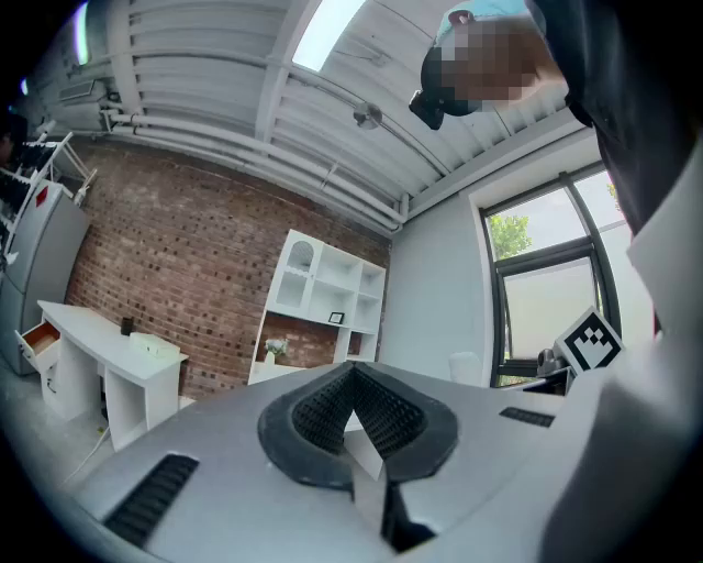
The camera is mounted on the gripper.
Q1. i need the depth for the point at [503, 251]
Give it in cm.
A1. 123.0 cm

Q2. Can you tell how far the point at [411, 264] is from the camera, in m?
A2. 1.856 m

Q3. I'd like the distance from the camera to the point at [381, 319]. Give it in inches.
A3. 76.5 in

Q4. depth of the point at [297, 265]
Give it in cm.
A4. 128.5 cm

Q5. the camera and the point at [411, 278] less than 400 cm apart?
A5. yep

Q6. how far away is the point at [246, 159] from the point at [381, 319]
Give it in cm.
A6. 227.9 cm

